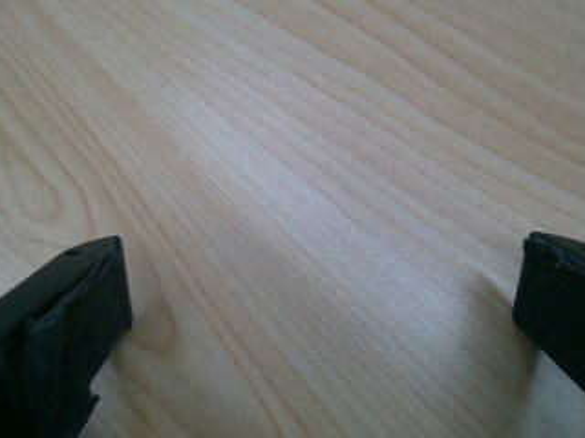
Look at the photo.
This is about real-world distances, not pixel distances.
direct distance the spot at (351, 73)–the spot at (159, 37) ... 70 millimetres
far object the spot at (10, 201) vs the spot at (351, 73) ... the spot at (351, 73)
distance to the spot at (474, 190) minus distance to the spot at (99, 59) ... -22 millimetres
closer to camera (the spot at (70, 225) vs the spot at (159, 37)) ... the spot at (70, 225)
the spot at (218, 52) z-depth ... 137 millimetres
